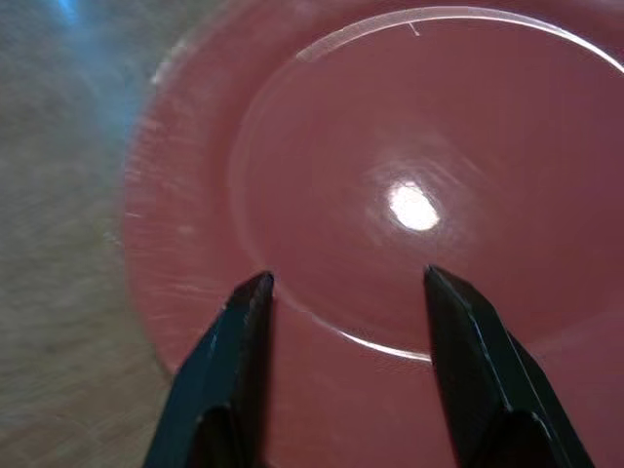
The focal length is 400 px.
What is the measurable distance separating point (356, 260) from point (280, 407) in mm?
45

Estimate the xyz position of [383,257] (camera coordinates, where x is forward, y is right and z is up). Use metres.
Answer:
(0.117, 0.020, -0.006)

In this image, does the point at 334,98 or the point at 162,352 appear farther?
the point at 334,98

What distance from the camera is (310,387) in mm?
99

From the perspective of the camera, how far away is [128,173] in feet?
0.426

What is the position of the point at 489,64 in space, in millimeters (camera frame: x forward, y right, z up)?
(148, 65, 63)

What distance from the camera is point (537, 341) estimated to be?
104 mm

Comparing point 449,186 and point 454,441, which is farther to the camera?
point 449,186

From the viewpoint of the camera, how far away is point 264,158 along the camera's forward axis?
0.457 feet

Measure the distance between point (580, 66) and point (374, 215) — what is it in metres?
0.097

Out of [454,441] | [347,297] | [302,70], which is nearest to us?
[454,441]

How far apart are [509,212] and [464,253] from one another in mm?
20

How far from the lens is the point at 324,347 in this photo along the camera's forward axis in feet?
0.351

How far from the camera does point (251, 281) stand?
0.304ft

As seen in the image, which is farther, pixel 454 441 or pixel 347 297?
pixel 347 297

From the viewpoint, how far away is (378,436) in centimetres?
9.1

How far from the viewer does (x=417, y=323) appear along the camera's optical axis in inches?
4.30

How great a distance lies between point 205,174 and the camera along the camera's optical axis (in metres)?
0.136

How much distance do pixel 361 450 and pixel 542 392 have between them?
4.2 cm

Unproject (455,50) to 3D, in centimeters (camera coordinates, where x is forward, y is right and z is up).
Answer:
(15.2, 5.3, 7.0)

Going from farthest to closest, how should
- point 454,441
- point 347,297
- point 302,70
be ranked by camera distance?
1. point 302,70
2. point 347,297
3. point 454,441

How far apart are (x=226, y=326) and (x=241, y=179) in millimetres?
68

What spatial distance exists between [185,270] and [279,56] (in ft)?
0.314
